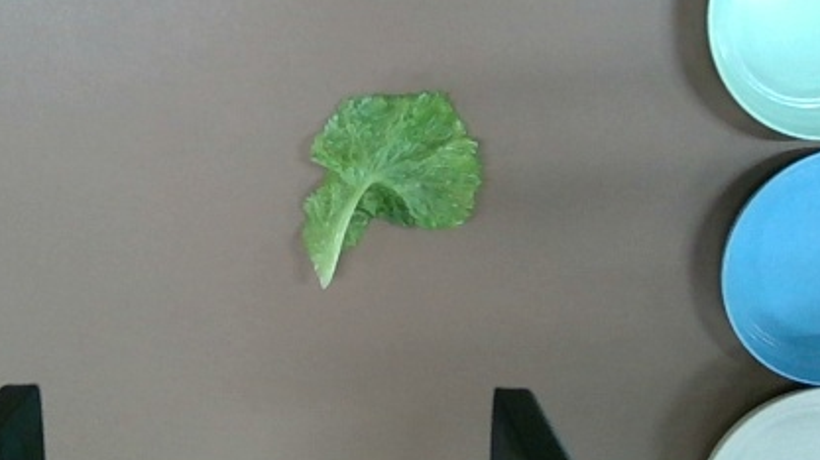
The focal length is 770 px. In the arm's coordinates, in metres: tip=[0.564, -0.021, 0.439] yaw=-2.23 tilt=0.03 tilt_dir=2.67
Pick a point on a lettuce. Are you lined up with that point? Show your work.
Lettuce: at (392, 164)
Where the gripper would land: (299, 155)
Gap right in the image ≈ 0.073 m
Gap up in the image ≈ -0.006 m
Image right, in the arm's axes = (cos(yaw), sin(yaw)) = (cos(-2.23), sin(-2.23)) = (-0.612, -0.790)
Image up, in the arm's axes = (-sin(yaw), cos(yaw)) = (0.790, -0.612)
Move = gap right * image right + gap up * image up = 0.073 * (-0.612, -0.790) + (-0.006) * (0.790, -0.612) = (-0.049, -0.054) m
Goal = tip + move = (0.564, -0.021) + (-0.049, -0.054) = (0.515, -0.075) m
Length of the move = sqrt((-0.049)^2 + (-0.054)^2) = 0.073 m
Lined up (within 0.02 m)? 0.073 >= 0.02, so no
